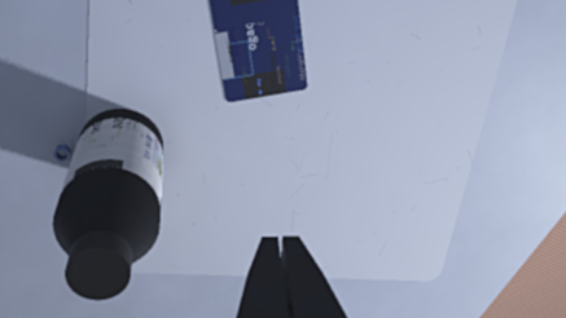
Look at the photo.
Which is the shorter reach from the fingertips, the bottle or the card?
The bottle.
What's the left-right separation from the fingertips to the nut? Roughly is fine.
Left by 12 cm.
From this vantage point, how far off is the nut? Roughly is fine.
Approximately 39 cm.
